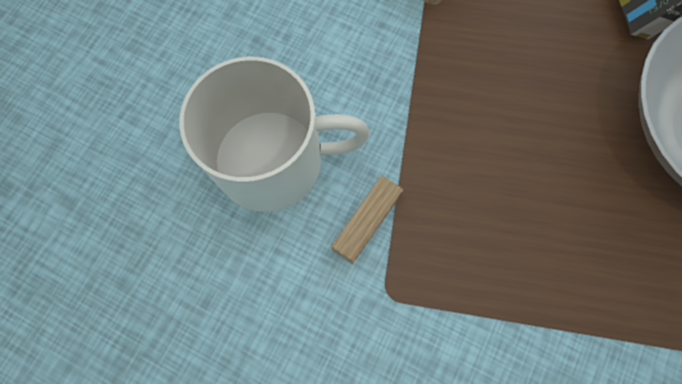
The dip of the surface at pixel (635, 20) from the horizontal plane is 62 deg.
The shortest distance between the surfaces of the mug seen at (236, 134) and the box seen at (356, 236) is 3 centimetres.
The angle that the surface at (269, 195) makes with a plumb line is 0 deg.
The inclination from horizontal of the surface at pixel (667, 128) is 7 deg.
